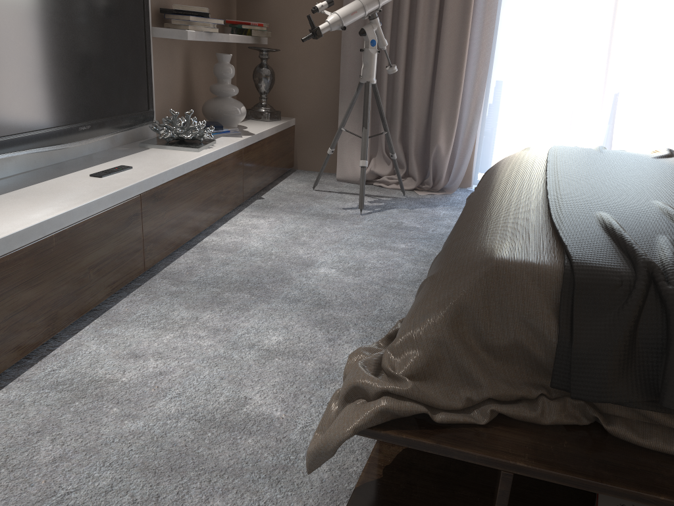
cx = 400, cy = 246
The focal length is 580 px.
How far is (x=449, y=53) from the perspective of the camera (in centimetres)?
390

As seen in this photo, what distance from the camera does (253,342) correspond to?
6.20ft

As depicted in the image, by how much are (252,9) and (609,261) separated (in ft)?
12.3

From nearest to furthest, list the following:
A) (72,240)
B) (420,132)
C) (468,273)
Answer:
(468,273) < (72,240) < (420,132)

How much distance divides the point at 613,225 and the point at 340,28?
247 centimetres

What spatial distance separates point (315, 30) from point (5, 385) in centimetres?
235

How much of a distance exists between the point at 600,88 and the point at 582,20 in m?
0.48

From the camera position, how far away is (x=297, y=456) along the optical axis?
4.58 ft

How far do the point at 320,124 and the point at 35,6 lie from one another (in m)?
2.50

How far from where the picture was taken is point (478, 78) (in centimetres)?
399

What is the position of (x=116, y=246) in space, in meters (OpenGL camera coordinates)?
(-1.02, 0.00, -2.08)

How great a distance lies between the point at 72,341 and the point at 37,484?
64 centimetres

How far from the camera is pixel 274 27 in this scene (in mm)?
4148

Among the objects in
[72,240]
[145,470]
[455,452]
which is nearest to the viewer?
[455,452]

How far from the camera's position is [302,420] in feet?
5.02

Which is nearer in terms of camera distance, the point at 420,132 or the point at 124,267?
the point at 124,267

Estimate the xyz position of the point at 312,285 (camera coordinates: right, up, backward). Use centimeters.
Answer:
(-36, -16, -237)

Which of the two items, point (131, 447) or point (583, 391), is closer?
point (583, 391)

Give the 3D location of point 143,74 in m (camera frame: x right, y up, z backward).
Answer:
(-1.17, 0.78, -2.63)

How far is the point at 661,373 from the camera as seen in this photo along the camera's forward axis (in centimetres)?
109

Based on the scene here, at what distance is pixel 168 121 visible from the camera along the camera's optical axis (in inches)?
114

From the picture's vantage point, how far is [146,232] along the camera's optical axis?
7.48ft

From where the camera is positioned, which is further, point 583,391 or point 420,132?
point 420,132
